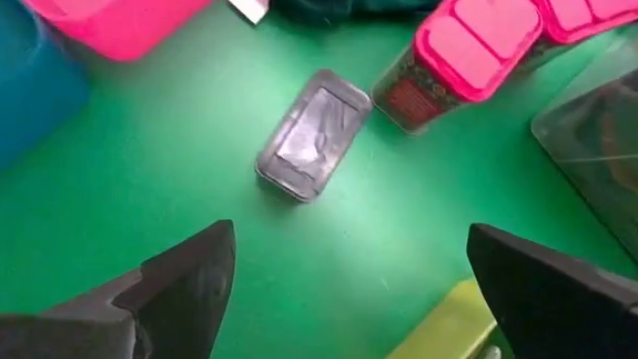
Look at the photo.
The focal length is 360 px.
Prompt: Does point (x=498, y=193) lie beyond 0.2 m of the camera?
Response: yes

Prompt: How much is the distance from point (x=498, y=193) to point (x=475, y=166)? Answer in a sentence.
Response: The vector from point (x=498, y=193) to point (x=475, y=166) has a length of 0.027 m.

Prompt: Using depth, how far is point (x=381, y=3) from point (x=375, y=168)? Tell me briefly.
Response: Straight-line distance, point (x=381, y=3) to point (x=375, y=168): 0.109 m.

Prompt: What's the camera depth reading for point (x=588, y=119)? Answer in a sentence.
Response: Point (x=588, y=119) appears at a camera distance of 0.218 m.

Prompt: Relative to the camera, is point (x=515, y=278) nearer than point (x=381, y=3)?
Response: yes

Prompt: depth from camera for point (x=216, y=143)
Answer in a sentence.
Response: Point (x=216, y=143) is at a depth of 0.230 m.

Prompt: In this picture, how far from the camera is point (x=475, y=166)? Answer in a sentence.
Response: The scene depth at point (x=475, y=166) is 0.258 m.

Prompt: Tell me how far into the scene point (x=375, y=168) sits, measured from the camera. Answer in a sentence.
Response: The camera is separated from point (x=375, y=168) by 0.246 m.

